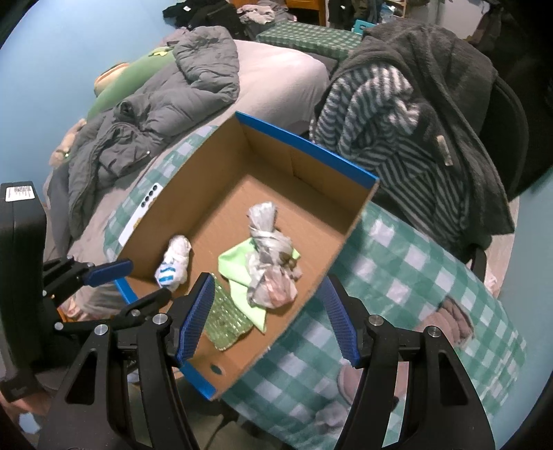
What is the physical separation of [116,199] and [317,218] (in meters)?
0.917

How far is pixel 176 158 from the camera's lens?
42.3 centimetres

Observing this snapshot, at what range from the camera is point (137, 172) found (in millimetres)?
807

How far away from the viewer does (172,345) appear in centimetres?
6.6

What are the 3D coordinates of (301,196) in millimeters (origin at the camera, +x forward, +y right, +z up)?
(337, 53, 43)

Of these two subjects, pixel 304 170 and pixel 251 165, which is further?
pixel 251 165

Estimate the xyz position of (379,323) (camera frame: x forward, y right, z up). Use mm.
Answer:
(73, 46, -41)

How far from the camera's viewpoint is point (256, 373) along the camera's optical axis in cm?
26.3

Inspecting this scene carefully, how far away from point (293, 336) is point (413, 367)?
23.9 cm

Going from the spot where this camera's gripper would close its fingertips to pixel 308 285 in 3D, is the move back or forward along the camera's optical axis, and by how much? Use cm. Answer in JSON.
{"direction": "forward", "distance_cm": 16.1}

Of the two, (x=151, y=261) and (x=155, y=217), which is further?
(x=151, y=261)

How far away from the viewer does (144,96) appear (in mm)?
764

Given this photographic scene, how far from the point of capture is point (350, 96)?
1.069 ft

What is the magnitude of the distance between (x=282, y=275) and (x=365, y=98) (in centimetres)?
33.2

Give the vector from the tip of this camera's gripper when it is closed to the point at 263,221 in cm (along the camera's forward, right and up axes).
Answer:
(15.8, -0.7, 4.0)

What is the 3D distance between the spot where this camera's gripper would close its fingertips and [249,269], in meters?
0.172

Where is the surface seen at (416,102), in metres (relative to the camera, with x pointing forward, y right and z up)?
(0.266, 0.268, 0.217)

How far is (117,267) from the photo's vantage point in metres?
0.164

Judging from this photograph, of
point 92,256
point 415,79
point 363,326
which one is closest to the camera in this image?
point 363,326

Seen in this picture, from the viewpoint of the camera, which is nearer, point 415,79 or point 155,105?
point 415,79

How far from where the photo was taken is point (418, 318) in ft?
0.778

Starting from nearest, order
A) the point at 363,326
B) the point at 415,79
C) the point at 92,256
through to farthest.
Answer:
the point at 363,326 < the point at 415,79 < the point at 92,256

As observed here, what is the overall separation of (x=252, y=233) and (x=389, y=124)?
0.313 m

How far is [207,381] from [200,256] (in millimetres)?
203

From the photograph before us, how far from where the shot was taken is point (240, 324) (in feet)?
0.904

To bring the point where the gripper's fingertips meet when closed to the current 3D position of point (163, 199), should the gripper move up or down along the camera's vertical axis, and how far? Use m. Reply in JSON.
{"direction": "up", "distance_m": 0.071}

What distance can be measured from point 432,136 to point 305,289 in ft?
1.162
